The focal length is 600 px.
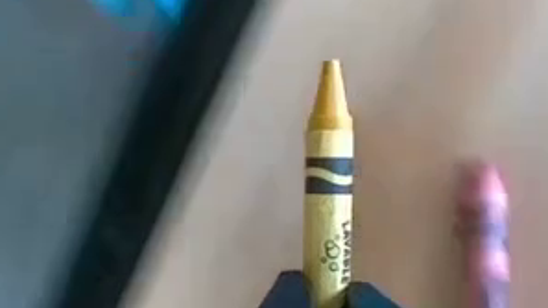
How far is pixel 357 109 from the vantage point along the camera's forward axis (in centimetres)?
12.7

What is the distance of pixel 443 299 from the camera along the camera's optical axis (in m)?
0.12

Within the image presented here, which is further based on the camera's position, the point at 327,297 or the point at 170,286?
the point at 170,286

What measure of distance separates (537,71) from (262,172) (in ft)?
0.20

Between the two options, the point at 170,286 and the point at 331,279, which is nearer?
the point at 331,279

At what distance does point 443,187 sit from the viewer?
12.0cm

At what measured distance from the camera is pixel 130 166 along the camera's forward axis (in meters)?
0.14

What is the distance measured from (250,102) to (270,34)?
0.61 inches

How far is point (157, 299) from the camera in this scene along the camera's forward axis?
0.454 ft

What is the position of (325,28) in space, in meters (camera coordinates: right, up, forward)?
(0.011, 0.027, 0.130)

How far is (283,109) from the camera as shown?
13.2 centimetres

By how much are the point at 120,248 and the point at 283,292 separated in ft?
0.20

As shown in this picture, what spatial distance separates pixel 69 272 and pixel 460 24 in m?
0.11

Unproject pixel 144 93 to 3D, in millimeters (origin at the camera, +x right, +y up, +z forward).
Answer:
(-30, 14, 142)

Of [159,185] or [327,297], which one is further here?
[159,185]

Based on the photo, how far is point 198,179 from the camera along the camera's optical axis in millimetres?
137

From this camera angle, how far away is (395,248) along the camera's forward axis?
0.12 m

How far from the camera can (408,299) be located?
0.12m

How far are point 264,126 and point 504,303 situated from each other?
0.06 metres

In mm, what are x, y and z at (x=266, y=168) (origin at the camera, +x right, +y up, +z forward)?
(-2, -3, 132)

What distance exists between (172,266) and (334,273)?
0.179 ft
